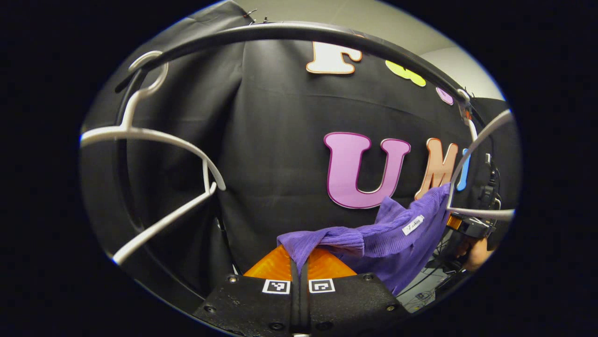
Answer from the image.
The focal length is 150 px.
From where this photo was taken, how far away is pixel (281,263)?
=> 9.0 cm
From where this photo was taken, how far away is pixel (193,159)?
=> 27.5 cm
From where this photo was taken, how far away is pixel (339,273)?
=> 7.4 cm
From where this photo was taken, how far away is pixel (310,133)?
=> 42.9 cm
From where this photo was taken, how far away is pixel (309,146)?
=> 43.3 cm
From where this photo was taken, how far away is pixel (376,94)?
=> 40.6 cm
